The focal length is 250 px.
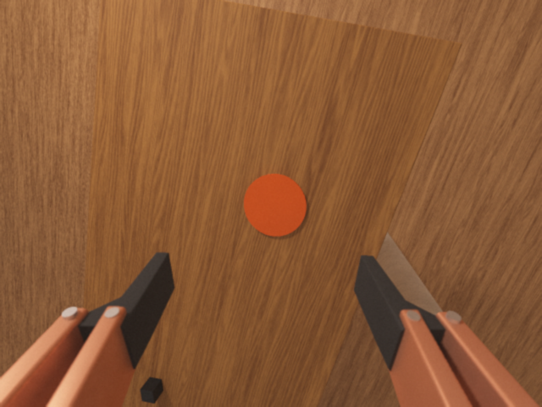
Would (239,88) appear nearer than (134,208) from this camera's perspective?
Yes

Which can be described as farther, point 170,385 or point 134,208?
point 170,385

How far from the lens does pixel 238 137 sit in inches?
15.27

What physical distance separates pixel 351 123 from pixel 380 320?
29.7 cm

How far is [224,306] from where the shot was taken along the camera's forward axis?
459mm

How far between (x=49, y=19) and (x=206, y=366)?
5.428 ft

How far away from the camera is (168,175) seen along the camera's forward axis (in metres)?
0.43

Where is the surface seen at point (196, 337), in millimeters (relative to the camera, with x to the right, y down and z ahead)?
(-143, 259, 489)

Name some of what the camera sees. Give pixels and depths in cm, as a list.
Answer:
- coaster (274, 204): 39.3 cm
- cube (152, 390): 50.8 cm

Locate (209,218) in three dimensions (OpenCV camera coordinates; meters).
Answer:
(-0.104, 0.025, 0.428)

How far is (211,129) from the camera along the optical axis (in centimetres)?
39.4

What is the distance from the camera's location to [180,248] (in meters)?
0.45

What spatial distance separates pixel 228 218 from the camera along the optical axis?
0.42m

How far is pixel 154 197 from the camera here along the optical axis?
0.44 meters

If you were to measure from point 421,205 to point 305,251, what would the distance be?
0.82m

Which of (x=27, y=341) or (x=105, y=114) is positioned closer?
(x=105, y=114)

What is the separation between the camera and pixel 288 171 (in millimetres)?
382

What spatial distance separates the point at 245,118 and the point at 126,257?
347 millimetres
